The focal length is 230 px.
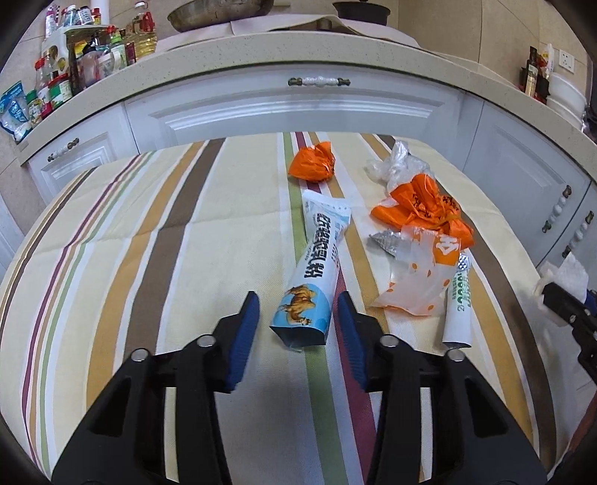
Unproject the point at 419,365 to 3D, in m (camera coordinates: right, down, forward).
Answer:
(0.040, 0.042, 0.061)

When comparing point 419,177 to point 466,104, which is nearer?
point 419,177

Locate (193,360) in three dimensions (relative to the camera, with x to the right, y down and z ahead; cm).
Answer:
(-3.7, 4.2, 6.7)

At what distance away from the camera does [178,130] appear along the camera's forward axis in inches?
14.86

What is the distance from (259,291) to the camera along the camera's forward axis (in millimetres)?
149

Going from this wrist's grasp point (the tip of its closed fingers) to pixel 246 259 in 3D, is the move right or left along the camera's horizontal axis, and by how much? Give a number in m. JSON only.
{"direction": "left", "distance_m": 0.039}

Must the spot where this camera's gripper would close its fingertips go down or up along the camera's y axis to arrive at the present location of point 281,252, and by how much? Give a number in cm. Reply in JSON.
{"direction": "up", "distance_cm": 2.7}

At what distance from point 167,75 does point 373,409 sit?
50.2 centimetres

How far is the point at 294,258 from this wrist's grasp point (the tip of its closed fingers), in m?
0.04

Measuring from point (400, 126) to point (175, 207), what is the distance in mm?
504

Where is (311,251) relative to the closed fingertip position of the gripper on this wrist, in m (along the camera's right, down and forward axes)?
(0.007, -0.029, 0.003)

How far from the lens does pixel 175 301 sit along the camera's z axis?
142 millimetres

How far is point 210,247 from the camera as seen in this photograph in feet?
0.58

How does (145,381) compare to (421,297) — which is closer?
(145,381)

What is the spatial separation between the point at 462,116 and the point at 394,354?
0.68 m

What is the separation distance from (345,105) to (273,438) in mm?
512

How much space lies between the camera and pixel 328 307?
108mm

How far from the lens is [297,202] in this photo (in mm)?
214

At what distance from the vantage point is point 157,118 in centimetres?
34.3

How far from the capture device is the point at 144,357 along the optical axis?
6.2 centimetres

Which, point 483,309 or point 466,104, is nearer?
point 483,309

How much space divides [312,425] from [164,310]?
0.12 meters

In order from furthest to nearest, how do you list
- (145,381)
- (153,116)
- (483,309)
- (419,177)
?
(153,116)
(419,177)
(483,309)
(145,381)

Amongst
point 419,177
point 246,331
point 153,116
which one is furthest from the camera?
point 153,116

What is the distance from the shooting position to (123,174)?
287 mm

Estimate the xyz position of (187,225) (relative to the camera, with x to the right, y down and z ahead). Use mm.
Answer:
(-104, -15, 195)

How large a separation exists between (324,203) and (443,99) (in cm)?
51.3
